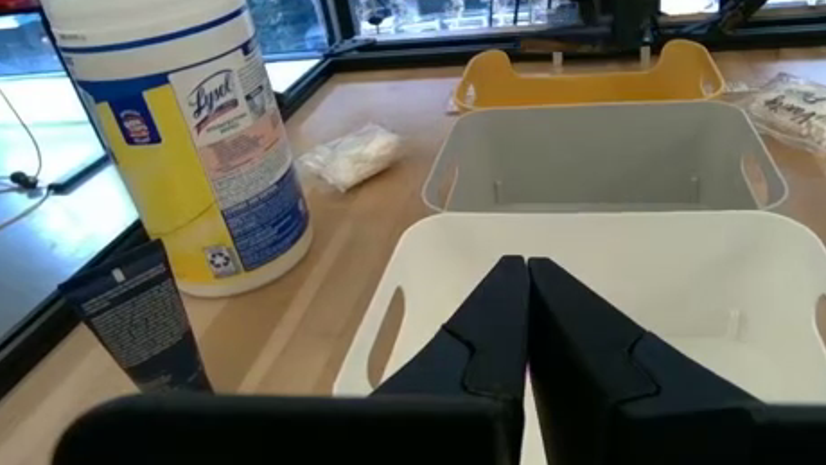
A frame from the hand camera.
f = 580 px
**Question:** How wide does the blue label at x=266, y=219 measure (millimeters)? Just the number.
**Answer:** 58

